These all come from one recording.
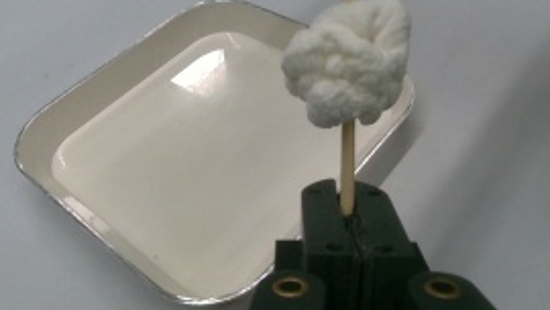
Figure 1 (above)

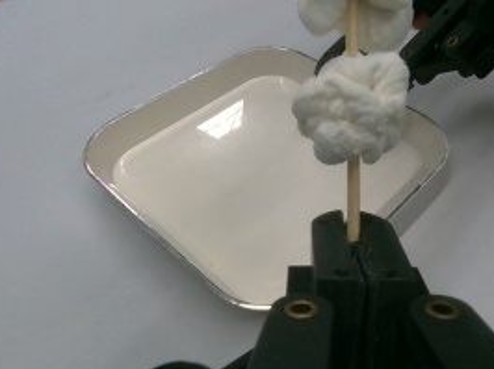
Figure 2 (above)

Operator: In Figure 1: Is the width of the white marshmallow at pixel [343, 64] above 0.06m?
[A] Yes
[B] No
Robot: B
